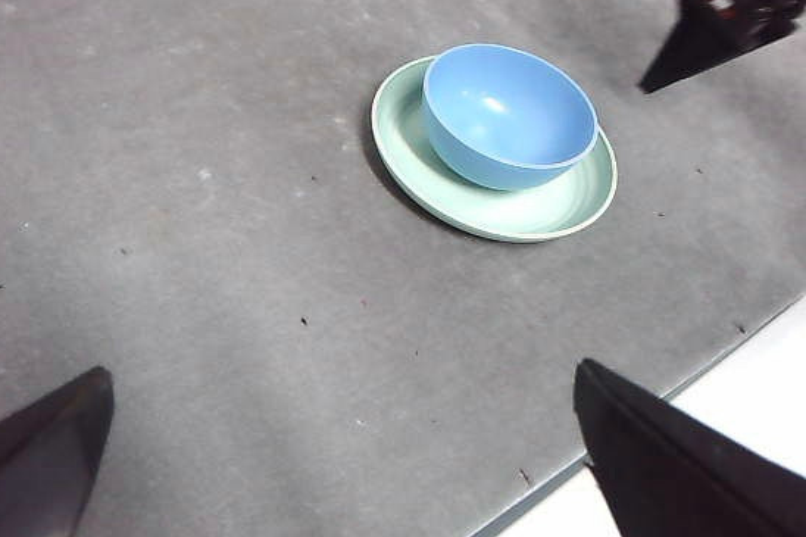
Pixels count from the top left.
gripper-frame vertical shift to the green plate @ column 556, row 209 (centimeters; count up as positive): -10.1
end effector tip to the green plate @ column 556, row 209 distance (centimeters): 42.6
